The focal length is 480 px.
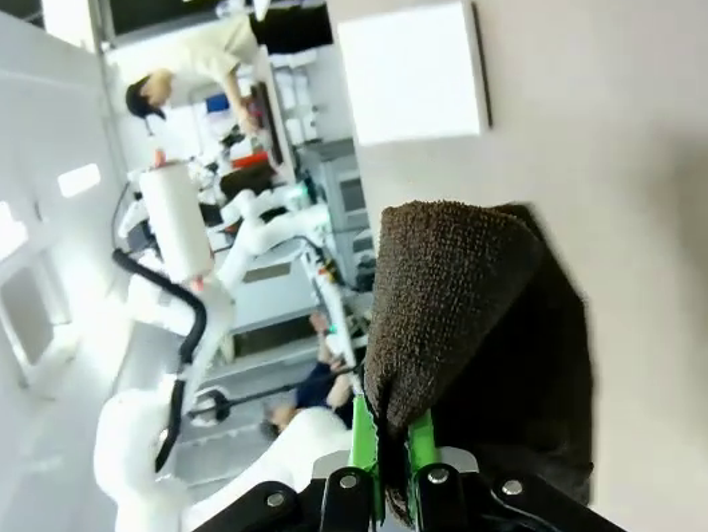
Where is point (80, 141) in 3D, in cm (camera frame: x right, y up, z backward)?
(-274.5, 125.5, -427.1)

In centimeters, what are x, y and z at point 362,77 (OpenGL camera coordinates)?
(0.6, 16.5, -40.5)

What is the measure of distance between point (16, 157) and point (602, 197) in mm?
3651

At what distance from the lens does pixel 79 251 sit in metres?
3.659

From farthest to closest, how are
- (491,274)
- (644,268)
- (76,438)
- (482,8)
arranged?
1. (76,438)
2. (482,8)
3. (644,268)
4. (491,274)

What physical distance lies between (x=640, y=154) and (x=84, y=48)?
6220 millimetres

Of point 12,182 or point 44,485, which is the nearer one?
point 44,485

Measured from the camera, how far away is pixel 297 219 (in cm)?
225.2

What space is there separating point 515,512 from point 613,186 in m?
0.227

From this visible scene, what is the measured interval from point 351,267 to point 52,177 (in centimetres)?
281.2

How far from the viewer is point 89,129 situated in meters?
4.583

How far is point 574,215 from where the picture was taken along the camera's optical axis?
0.982 ft

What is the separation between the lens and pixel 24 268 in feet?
8.699

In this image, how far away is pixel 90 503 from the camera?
2466mm

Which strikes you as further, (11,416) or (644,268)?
(11,416)

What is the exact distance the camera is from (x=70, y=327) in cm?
310.4

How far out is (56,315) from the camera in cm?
293.6

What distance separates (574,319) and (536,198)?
22.3 centimetres

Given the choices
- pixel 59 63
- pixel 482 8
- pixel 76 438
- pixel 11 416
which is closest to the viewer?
pixel 482 8

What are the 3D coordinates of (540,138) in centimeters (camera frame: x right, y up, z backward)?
(12.8, 8.9, -31.3)

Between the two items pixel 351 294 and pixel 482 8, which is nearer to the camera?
pixel 482 8

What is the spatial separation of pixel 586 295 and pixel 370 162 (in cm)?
52.8

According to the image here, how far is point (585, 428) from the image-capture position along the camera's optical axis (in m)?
0.137
